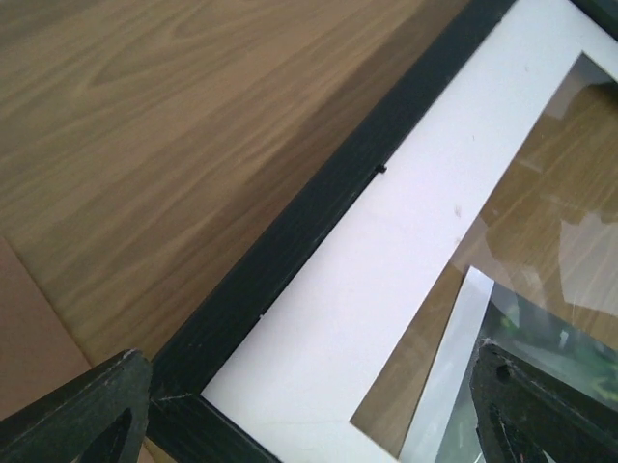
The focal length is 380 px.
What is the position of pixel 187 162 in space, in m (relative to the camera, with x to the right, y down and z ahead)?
(-0.054, -0.033, 0.171)

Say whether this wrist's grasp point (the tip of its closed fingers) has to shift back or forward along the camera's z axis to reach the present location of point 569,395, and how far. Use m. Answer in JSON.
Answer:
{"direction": "back", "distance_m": 0.030}

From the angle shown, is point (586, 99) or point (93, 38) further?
point (586, 99)

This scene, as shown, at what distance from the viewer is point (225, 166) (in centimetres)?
17.5

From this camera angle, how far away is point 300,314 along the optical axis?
6.42 inches

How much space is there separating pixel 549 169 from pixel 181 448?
0.776ft

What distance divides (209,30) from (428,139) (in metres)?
0.13

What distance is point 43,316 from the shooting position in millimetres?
143

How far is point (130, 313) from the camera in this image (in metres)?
0.15

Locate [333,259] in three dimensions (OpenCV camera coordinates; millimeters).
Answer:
(12, 11, 172)

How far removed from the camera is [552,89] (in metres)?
0.23

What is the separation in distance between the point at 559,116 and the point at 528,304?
12.5cm

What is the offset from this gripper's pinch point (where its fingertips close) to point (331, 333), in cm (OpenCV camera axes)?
(1.0, 0.8, 7.0)

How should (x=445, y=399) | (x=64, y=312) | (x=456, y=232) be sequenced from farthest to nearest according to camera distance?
(x=456, y=232), (x=445, y=399), (x=64, y=312)

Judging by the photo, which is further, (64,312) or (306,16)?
(306,16)

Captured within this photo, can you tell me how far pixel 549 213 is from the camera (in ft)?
0.70

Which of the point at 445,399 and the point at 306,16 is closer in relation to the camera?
the point at 445,399

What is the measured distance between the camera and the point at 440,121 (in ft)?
0.66

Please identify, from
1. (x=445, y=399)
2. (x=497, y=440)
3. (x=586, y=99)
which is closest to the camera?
(x=497, y=440)

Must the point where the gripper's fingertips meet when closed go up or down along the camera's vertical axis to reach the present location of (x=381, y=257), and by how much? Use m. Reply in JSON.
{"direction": "up", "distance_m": 0.024}

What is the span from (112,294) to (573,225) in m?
0.24

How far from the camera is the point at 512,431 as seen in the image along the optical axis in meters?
0.08

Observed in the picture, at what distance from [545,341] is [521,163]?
99 millimetres

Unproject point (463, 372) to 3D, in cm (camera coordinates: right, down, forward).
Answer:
(7.3, 6.4, 17.6)

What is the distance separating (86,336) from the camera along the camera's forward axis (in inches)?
5.68

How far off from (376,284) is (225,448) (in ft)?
0.30

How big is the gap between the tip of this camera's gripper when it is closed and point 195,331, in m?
0.06
